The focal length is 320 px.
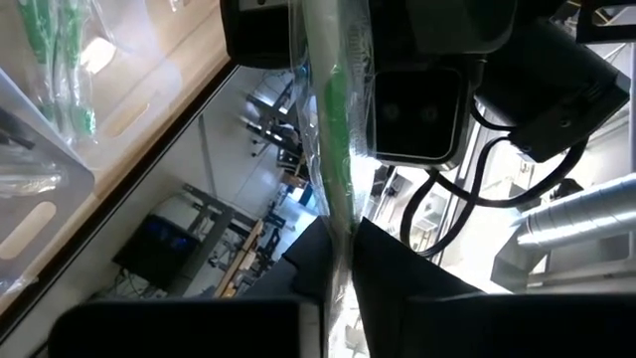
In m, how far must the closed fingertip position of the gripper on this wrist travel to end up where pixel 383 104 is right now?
0.077

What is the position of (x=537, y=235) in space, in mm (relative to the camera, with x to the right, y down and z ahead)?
(1687, 455, 2454)

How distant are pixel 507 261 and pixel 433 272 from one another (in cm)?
312.5

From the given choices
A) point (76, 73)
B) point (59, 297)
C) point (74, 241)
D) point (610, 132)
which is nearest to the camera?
point (76, 73)

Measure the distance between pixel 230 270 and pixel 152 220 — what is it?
77.1 centimetres

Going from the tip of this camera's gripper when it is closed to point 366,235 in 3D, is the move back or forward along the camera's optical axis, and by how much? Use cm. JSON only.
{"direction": "back", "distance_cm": 2.1}

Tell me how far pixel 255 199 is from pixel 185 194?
1019 mm

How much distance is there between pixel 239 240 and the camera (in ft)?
10.660

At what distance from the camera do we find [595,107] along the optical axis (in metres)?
0.166

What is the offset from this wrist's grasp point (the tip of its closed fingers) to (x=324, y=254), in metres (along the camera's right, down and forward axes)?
(-0.009, 0.000, -0.032)

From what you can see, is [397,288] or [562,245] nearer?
[397,288]

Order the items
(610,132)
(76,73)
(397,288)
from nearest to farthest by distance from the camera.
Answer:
(397,288)
(76,73)
(610,132)

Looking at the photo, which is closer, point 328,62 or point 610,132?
point 328,62

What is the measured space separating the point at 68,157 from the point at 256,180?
3866mm

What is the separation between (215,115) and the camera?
2.850 meters

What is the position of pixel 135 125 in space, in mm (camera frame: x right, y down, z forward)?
(-261, -72, 466)

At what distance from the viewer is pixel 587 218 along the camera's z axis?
2.081 m

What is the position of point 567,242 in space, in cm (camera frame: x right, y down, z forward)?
(180.4, 47.7, 230.0)

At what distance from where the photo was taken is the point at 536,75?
0.566ft

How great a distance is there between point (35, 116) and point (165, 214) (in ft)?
9.753

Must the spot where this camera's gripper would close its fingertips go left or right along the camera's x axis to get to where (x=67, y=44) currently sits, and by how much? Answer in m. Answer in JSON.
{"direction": "left", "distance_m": 0.213}

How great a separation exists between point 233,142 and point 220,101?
88.0 cm

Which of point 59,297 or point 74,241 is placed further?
point 59,297

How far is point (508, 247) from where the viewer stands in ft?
8.629

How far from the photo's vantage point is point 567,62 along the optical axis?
0.168 m

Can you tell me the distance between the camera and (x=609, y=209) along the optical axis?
76.63 inches

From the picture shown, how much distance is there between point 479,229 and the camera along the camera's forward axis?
301.0 centimetres
